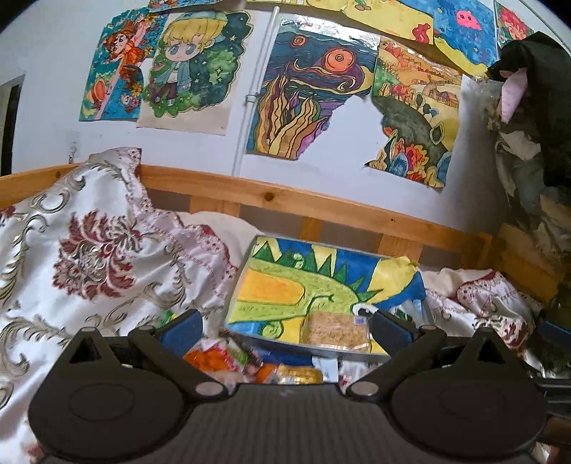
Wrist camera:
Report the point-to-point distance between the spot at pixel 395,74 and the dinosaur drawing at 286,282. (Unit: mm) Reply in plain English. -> approx 567 millimeters
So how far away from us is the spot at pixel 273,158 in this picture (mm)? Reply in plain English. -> Its depth is about 596 millimeters.
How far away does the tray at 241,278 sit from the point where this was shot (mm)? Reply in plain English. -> About 472 millimeters from the camera.
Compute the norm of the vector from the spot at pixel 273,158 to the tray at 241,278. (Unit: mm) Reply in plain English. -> Estimated: 295 millimeters.
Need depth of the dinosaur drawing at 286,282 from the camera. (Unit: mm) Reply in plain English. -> It's roughly 491 millimeters from the lens.
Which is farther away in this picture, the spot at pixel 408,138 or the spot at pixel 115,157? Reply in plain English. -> The spot at pixel 408,138 is more distant.
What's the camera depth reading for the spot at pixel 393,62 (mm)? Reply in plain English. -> Around 505 millimeters.
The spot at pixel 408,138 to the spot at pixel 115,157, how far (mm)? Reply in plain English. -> My estimate is 665 millimeters.
